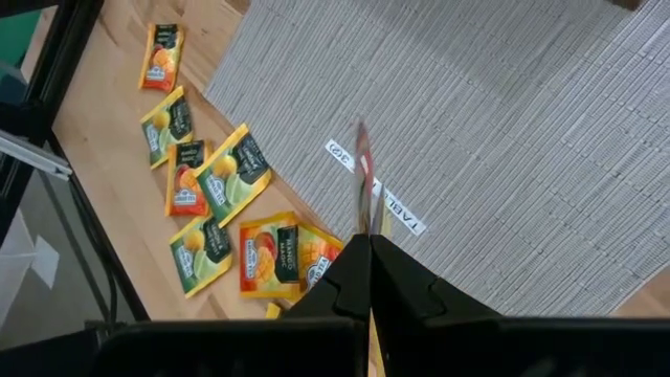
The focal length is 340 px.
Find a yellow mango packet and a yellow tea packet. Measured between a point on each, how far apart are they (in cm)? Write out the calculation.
Yellow mango packet: pixel (161, 53), depth ≈ 38.8 cm
Yellow tea packet: pixel (268, 235), depth ≈ 28.5 cm
Offset in the image plane ≈ 24.2 cm
Depth offset = 38.8 - 28.5 = 10.3 cm
Straight-line distance = √(offset in the image plane² + depth offset²) = √(24.2² + 10.3²) = 26.3 cm
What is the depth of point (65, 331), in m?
2.337
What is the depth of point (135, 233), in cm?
39.8
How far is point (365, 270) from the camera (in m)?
0.078
